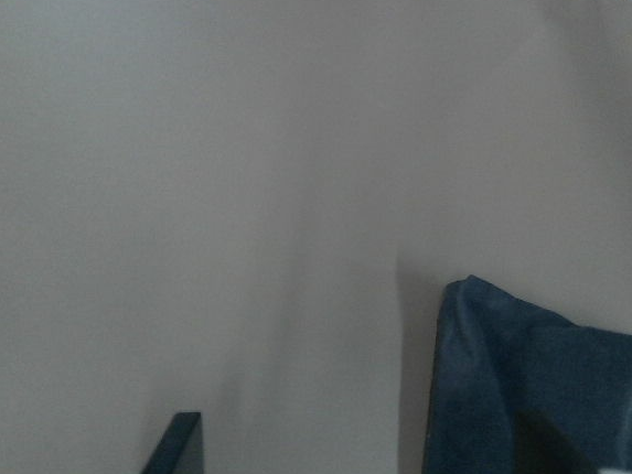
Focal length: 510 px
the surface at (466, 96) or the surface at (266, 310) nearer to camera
the surface at (266, 310)
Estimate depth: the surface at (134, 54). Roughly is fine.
0.22 m
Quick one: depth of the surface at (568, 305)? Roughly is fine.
0.29 m
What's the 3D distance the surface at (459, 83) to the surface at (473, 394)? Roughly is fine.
0.17 m
